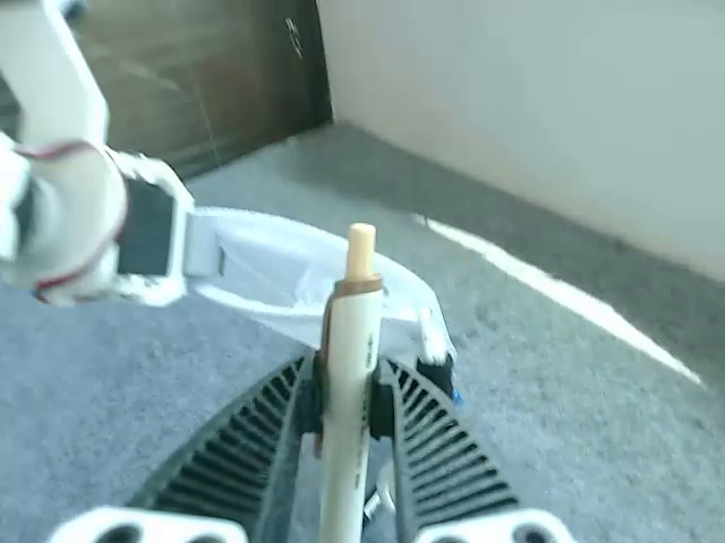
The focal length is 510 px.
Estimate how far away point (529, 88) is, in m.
0.51
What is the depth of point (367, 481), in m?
0.33
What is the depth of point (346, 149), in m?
0.70
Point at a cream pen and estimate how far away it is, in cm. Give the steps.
Pixel: (346, 375)
Endpoints: (324, 382), (369, 385)
Apparent span = sqrt((369 - 324)**2 + (385 - 382)**2) = 45 px
Actual span ~ 1.1 cm
Depth = focal length * actual span / apparent span = 510 * 1.1 / 45 = 12.5 cm
